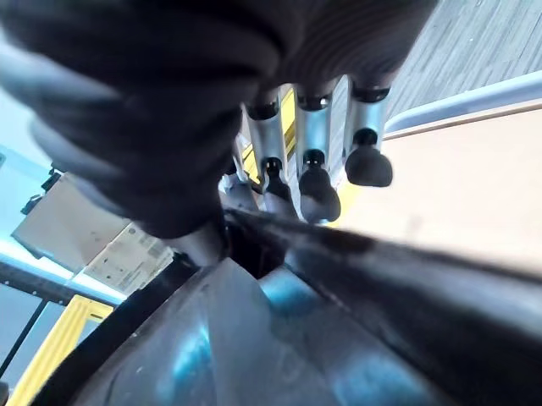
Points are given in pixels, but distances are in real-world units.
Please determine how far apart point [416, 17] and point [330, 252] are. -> I get 6.5cm.
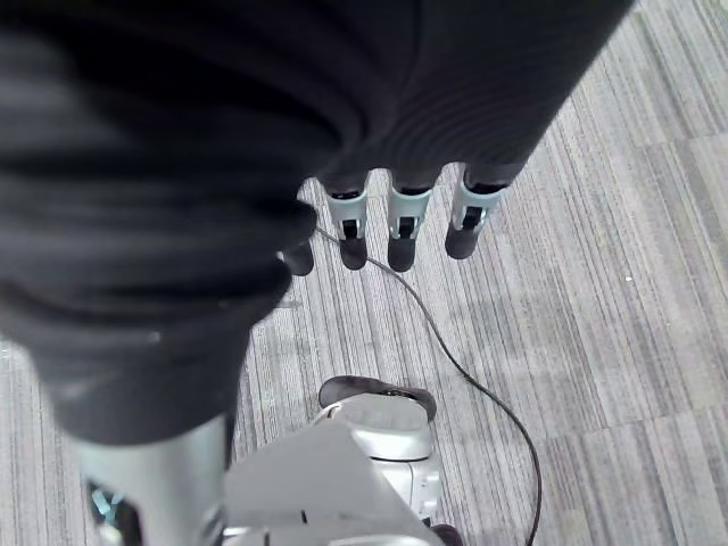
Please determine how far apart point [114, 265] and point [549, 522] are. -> I get 68.4cm.
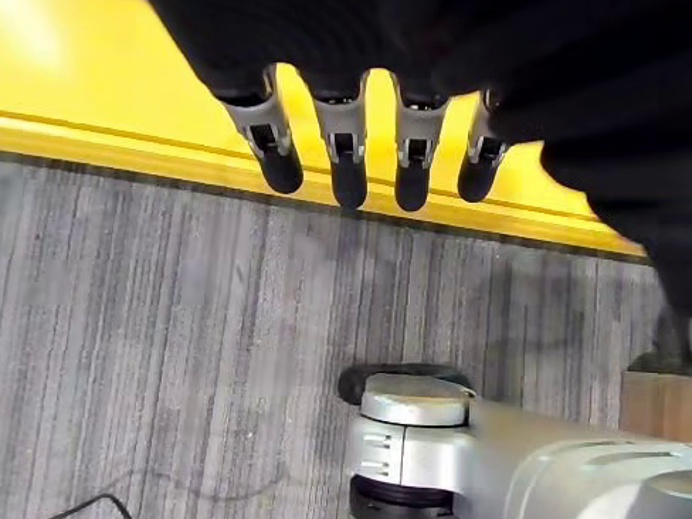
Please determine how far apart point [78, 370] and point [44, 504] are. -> I get 16.1cm.
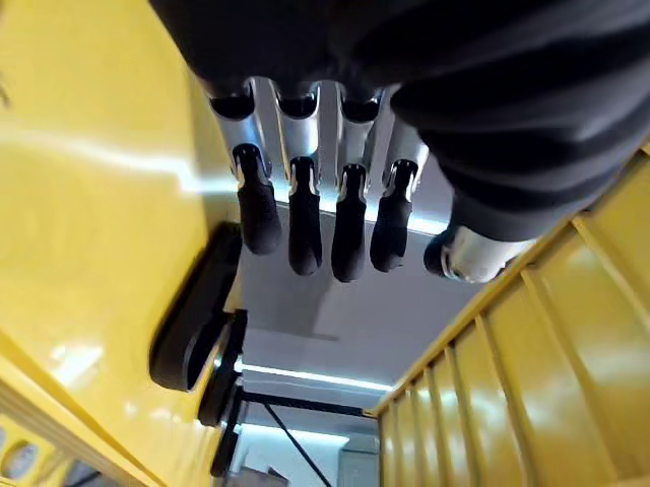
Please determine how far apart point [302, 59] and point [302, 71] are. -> I get 0.5cm.
